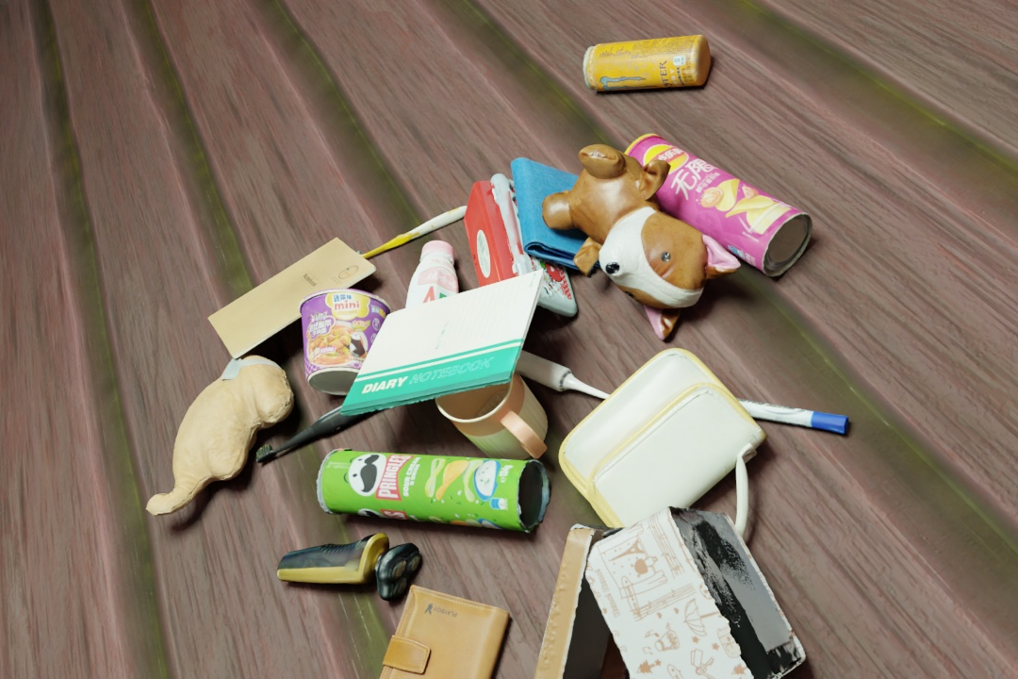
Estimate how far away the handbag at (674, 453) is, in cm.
77.3
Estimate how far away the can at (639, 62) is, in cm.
106.6
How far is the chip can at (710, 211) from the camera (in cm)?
90.8
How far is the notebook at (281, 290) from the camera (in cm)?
112.2
